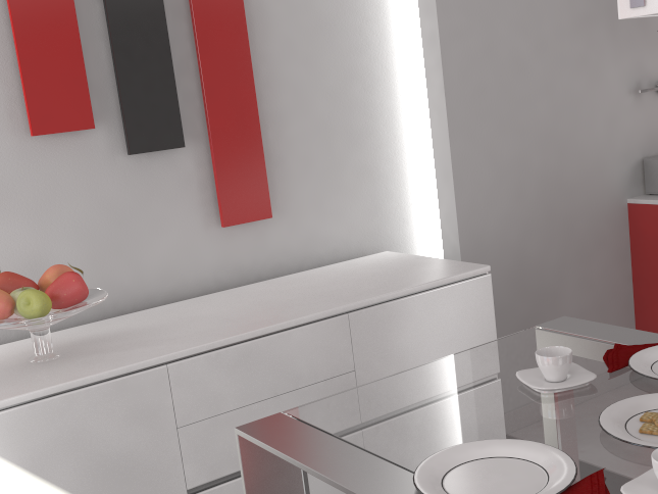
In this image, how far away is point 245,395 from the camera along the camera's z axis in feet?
8.64

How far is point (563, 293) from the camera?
4.00 metres

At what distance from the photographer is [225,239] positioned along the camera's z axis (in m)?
3.32

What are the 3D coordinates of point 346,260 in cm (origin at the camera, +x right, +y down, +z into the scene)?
(7, 6, 361)

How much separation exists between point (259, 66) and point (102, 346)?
4.03 feet

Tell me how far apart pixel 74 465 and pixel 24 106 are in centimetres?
118

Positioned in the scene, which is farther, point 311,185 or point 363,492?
point 311,185

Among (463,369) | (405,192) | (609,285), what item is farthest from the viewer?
(609,285)

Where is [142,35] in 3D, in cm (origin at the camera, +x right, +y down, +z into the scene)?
(-62, -70, 303)

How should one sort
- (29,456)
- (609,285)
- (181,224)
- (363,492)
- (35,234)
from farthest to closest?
1. (609,285)
2. (181,224)
3. (35,234)
4. (29,456)
5. (363,492)

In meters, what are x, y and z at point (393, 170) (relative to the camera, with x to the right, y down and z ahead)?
(0.26, -0.31, 3.70)

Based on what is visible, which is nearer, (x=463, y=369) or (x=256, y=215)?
(x=463, y=369)

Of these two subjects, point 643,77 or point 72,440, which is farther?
point 643,77

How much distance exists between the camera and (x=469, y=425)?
1.40 meters

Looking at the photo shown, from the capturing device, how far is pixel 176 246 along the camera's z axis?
3.22 metres

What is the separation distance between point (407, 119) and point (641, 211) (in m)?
1.24

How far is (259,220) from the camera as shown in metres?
3.38

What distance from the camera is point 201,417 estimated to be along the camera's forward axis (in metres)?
2.56

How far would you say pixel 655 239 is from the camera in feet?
13.4

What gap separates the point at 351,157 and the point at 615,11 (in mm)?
1471

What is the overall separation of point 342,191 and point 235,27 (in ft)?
2.52

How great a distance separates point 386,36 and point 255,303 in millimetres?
1307

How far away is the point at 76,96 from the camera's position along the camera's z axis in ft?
9.60
